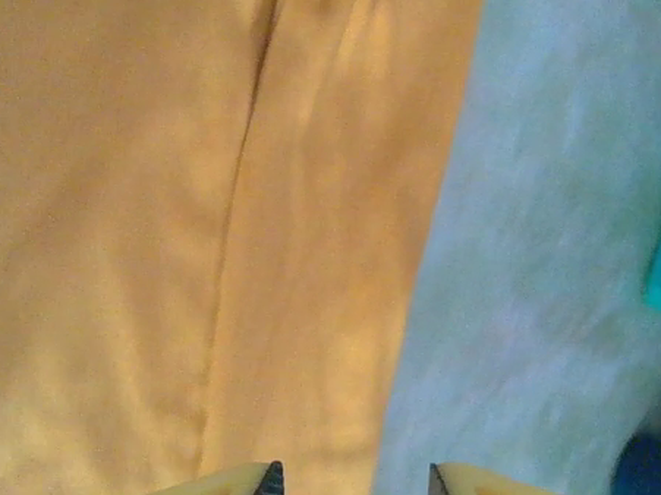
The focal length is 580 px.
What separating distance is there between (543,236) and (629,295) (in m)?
0.140

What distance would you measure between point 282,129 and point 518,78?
0.153m

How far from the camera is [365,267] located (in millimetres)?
285

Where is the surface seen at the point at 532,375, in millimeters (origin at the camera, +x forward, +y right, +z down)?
(393, 141, 89)

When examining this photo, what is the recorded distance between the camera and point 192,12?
8.38 inches

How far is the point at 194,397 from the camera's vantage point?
24.5 centimetres

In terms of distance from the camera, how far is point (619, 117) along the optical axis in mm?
387

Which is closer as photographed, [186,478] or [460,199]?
[186,478]

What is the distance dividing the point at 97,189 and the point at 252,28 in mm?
85

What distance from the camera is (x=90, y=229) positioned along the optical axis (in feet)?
0.681

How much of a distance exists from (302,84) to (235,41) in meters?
0.033

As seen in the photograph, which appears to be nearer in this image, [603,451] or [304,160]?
[304,160]

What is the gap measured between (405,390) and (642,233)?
251 mm

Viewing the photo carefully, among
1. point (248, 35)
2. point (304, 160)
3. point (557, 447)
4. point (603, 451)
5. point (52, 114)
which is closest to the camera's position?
point (52, 114)

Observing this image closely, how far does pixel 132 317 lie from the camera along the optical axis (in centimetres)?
22.2

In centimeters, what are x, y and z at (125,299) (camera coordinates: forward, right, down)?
(22.0, -7.8, 2.0)

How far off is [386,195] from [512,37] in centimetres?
11.6

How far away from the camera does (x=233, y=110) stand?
0.230 meters

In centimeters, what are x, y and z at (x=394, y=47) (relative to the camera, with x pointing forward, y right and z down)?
(26.8, 3.0, -9.2)

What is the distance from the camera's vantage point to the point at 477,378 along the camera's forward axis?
357mm

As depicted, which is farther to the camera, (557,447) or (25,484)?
(557,447)

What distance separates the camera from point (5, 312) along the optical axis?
0.646 ft

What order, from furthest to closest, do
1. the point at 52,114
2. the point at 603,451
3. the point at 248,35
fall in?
1. the point at 603,451
2. the point at 248,35
3. the point at 52,114
